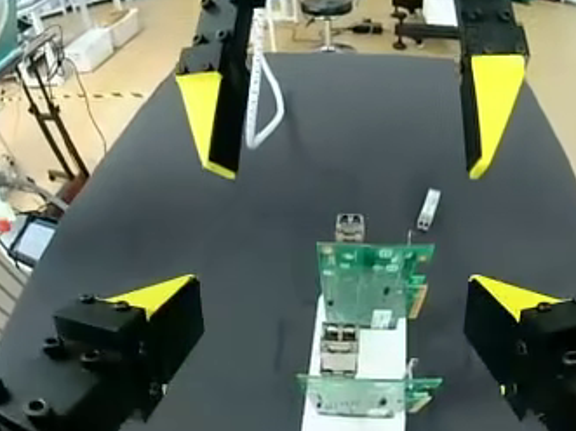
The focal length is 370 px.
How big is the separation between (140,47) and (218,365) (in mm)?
3086

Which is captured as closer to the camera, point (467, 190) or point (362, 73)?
point (467, 190)

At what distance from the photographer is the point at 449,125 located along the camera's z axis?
0.468 metres

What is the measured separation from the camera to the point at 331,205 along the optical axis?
1.342 ft

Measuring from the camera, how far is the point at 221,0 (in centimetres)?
13.8

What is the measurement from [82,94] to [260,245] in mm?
2619

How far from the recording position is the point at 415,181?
0.415 metres

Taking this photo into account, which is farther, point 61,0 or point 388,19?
point 61,0

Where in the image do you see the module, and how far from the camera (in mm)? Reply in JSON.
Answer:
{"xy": [427, 207], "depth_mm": 376}

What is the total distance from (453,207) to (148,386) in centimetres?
37.3

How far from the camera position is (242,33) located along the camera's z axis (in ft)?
0.457

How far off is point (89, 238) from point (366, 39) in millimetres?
2417

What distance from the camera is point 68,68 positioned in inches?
101.88

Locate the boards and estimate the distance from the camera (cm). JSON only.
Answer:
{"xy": [369, 278], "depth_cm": 22.1}

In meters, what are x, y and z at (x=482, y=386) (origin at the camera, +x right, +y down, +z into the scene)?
(0.155, 0.154, 0.256)

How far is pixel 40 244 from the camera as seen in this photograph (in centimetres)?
96.3

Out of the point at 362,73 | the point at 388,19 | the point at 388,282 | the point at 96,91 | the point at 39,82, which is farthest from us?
the point at 388,19

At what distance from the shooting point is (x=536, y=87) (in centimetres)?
170.2

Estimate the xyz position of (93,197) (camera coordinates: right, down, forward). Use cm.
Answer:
(-27.6, -1.5, 46.8)
